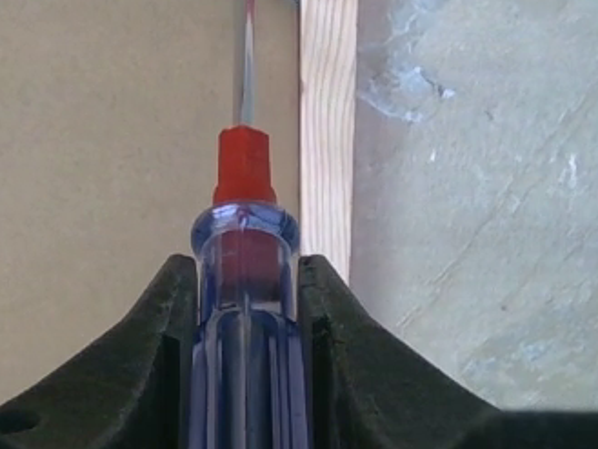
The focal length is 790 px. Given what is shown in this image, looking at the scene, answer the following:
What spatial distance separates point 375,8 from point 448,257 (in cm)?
8.2

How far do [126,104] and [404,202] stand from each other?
0.290 feet

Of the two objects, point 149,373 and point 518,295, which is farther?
point 518,295

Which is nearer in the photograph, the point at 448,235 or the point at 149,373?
the point at 149,373

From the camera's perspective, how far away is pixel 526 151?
0.770ft

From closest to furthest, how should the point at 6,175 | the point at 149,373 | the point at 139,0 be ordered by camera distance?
the point at 149,373, the point at 139,0, the point at 6,175

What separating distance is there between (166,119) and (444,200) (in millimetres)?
87

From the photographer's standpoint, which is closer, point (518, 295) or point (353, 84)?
point (353, 84)

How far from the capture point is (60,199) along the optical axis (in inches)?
9.45

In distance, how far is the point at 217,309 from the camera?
5.06 inches

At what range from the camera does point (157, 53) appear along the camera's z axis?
8.65 inches

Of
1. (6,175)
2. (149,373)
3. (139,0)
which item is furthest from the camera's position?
(6,175)

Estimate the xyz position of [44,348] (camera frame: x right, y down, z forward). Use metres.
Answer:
(-0.086, 0.042, 0.264)

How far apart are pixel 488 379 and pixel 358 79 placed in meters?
0.113

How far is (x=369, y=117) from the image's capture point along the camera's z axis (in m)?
0.232

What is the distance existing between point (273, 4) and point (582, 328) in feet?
0.470

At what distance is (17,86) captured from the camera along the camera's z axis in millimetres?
225

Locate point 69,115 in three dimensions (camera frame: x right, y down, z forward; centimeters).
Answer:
(-6.8, -3.2, 22.8)

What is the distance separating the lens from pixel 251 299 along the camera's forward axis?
131 mm

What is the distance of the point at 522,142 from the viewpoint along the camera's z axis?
0.766 ft

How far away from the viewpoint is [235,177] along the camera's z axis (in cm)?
14.8

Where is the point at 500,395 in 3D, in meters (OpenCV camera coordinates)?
(0.068, 0.058, 0.274)

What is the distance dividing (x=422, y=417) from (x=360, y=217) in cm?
17.1
